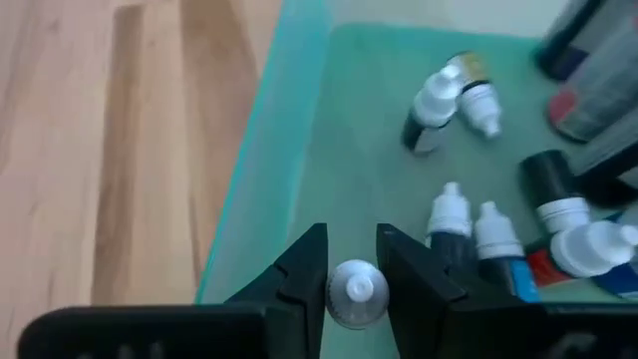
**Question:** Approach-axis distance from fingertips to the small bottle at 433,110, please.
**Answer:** approximately 0.049 meters

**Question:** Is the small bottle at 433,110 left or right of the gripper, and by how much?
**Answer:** 0.038 meters right

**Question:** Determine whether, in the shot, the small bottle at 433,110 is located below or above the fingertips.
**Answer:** above

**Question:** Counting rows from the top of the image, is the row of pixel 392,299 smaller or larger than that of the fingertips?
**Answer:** larger

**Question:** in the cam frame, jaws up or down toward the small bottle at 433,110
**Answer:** up

